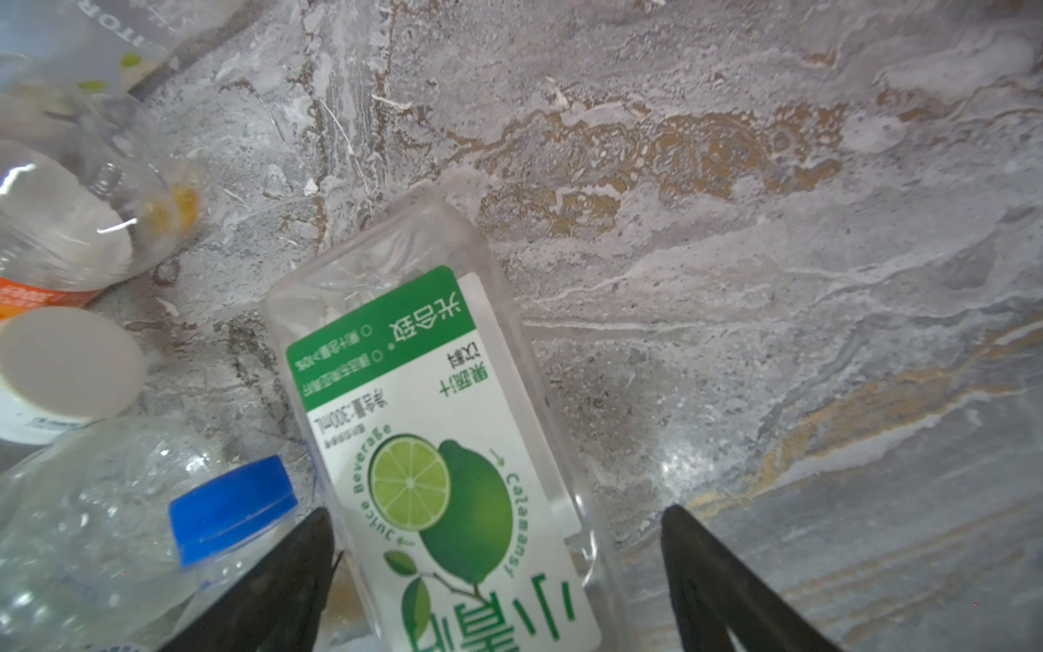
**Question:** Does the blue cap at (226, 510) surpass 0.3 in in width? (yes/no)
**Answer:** yes

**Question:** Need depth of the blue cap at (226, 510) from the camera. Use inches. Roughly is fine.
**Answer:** 4 in

